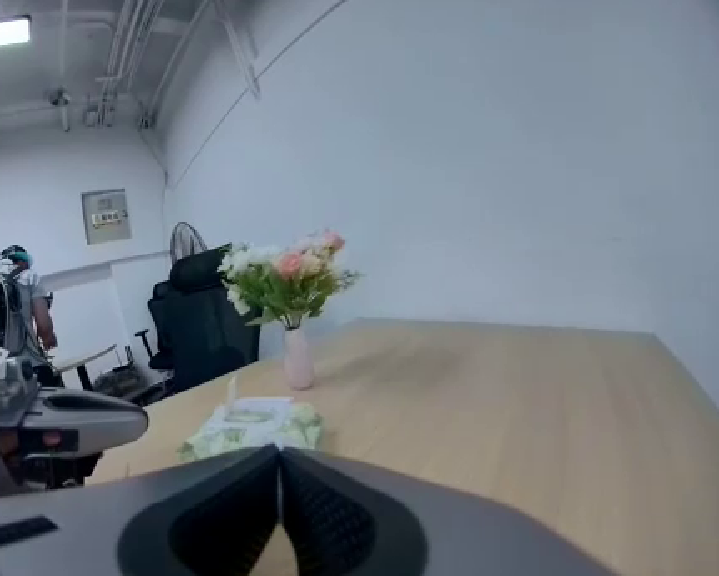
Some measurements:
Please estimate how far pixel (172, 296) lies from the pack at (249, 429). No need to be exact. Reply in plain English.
Around 99 centimeters, point to point.
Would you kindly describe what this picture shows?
A gripper is in front of a light wooden table with a pink vase of flowers and a pale green and white soft pack on it, with a black office chair and a person in the background.
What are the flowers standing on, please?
A light wooden table
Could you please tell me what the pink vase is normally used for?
Holding flowers
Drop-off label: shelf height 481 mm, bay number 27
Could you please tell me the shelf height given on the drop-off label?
The shelf height on the label is 481 mm.
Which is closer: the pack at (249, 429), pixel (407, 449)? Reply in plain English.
Pretty sure it's the pack at (249, 429).
